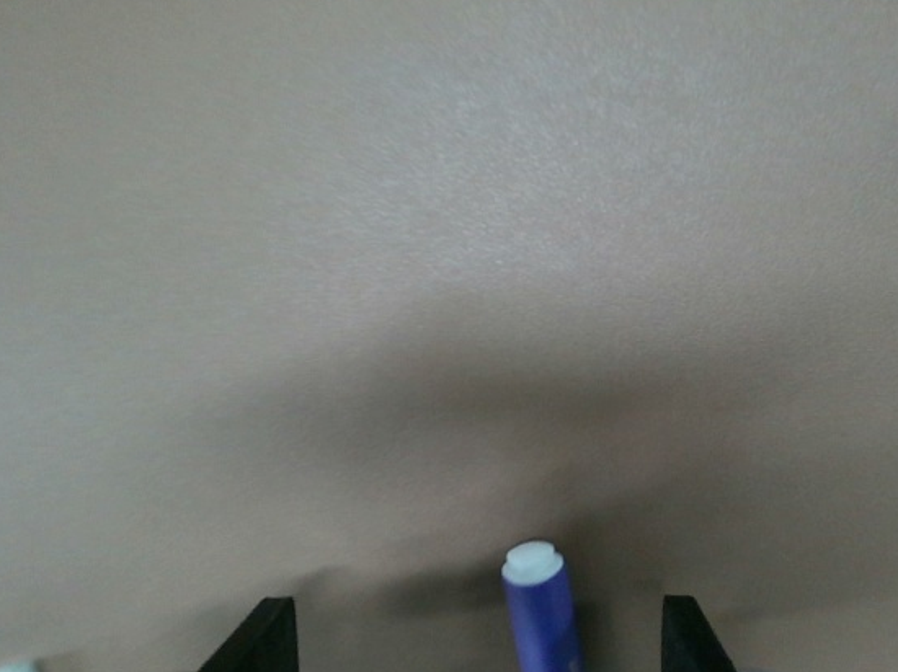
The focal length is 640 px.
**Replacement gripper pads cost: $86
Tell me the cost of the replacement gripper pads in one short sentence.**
The replacement gripper pads cost $86.

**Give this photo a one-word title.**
Marker

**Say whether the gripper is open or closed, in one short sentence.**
The gripper is open.

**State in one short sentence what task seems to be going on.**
The gripper seems to be lining up to pick up a blue-purple, pen-like object with a white end.

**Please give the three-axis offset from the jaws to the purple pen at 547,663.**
right: 17 mm, down: 5 mm, back: 16 mm

